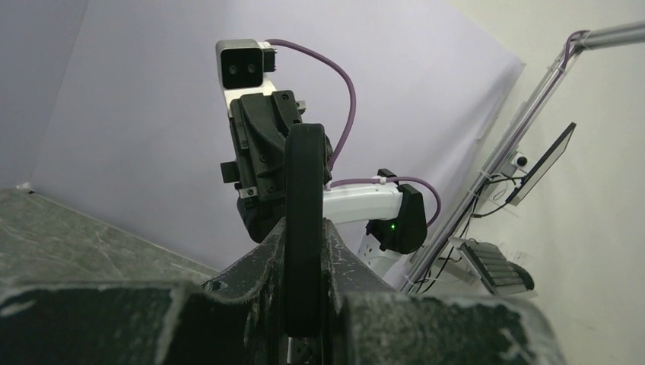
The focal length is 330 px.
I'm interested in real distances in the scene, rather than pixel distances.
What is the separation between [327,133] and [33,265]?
662 millimetres

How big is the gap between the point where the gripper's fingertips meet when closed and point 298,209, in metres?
0.045

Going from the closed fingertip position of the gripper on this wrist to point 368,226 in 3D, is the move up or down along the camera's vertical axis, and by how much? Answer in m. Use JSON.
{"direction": "down", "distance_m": 0.056}

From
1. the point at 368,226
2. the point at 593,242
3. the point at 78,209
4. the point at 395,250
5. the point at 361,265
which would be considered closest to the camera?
the point at 361,265

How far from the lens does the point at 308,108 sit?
32.66 inches

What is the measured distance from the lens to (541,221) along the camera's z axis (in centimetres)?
114.8

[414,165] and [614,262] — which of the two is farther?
[614,262]

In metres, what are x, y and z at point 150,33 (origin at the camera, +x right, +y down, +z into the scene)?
(-0.392, -0.345, 0.743)

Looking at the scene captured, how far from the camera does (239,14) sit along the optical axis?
2.468ft

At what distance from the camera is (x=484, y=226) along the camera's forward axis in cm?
111.3

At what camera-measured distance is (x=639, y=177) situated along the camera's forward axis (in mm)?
1116

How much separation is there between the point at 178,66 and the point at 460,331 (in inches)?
34.02

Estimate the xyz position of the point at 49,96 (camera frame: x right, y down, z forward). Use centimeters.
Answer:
(-61.8, -20.1, 73.7)

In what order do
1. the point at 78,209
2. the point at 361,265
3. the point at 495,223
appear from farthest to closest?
the point at 495,223 > the point at 78,209 > the point at 361,265

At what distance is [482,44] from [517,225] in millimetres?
639

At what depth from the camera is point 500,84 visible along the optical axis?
2.931ft

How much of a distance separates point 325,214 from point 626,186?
4.081 feet

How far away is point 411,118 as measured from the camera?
34.35 inches

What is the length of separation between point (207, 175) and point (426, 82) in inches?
24.25

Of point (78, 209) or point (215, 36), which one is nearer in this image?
point (215, 36)

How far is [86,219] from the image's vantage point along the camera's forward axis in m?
0.775

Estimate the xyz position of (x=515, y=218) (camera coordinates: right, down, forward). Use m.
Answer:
(0.670, 0.118, 1.127)

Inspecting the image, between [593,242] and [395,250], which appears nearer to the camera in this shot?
[395,250]

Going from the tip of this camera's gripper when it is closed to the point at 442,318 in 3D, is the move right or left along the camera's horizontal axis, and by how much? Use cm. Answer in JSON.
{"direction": "right", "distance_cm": 1.8}

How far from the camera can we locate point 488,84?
88.8cm

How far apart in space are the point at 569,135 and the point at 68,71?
112.1 cm

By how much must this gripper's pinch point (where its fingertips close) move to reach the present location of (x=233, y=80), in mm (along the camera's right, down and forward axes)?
(-81, -119, 173)
